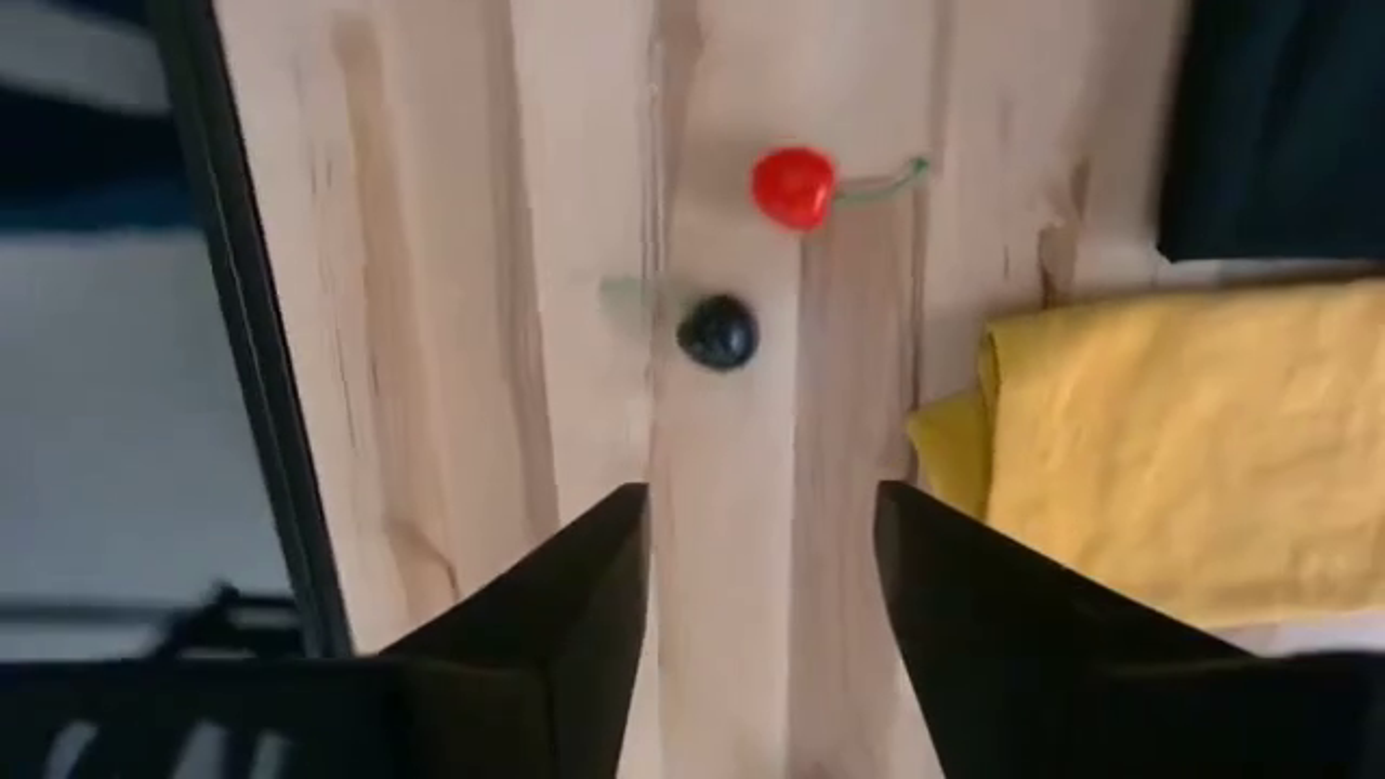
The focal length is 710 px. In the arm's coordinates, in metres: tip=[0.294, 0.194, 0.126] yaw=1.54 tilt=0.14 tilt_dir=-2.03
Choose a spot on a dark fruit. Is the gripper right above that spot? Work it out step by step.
Dark fruit: pixel (719, 336)
Going straight down, the gripper lands at: (788, 328)
Gap right in the image ≈ -0.021 m
Gap up in the image ≈ 0.001 m
Image right, in the arm's axes = (cos(yaw), sin(yaw)) = (cos(1.54), sin(1.54)) = (0.031, 1.000)
Image up, in the arm's axes = (-sin(yaw), cos(yaw)) = (-1.000, 0.031)
Move = gap right × image right + gap up × image up = -0.021 × (0.031, 1.000) + 0.001 × (-1.000, 0.031) = (-0.002, -0.021) m
Target = tip + move = (0.294, 0.194) + (-0.002, -0.021) = (0.292, 0.173) m
Length of the move = √((-0.002)² + (-0.021)²) = 0.021 m
Lined up (within 0.02 m)? 0.021 ≥ 0.02, so no
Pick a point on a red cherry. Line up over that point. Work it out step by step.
Red cherry: pixel (790, 185)
Going straight down, the gripper lands at: (788, 328)
Gap right in the image ≈ 0.000 m
Gap up in the image ≈ 0.047 m
Image right, in the arm's axes = (cos(yaw), sin(yaw)) = (cos(1.54), sin(1.54)) = (0.031, 1.000)
Image up, in the arm's axes = (-sin(yaw), cos(yaw)) = (-1.000, 0.031)
Move = gap right × image right + gap up × image up = 0.000 × (0.031, 1.000) + 0.047 × (-1.000, 0.031) = (-0.047, 0.001) m
Target = tip + move = (0.294, 0.194) + (-0.047, 0.001) = (0.247, 0.195) m
Length of the move = √((-0.047)² + 0.001²) = 0.047 m
Lined up before moving (within 0.02 m)? 0.047 ≥ 0.02, so no
